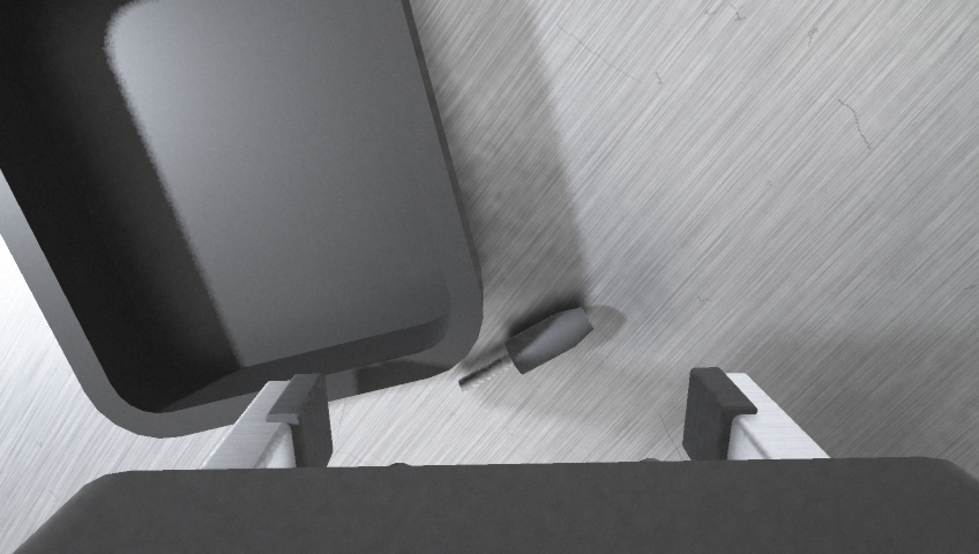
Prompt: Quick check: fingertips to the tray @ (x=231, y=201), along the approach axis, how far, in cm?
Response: Around 3.2 centimetres to go.

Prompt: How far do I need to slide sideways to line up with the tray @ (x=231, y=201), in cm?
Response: Roughly 7.2 centimetres left for the tray @ (x=231, y=201).

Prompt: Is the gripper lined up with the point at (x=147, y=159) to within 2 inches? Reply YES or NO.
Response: NO

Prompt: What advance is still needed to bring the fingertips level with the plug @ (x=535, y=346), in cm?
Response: Estimated 2.5 centimetres.

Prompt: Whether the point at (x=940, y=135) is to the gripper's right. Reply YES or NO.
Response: YES

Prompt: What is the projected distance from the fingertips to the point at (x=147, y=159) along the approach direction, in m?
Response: Approx. 0.032 metres.

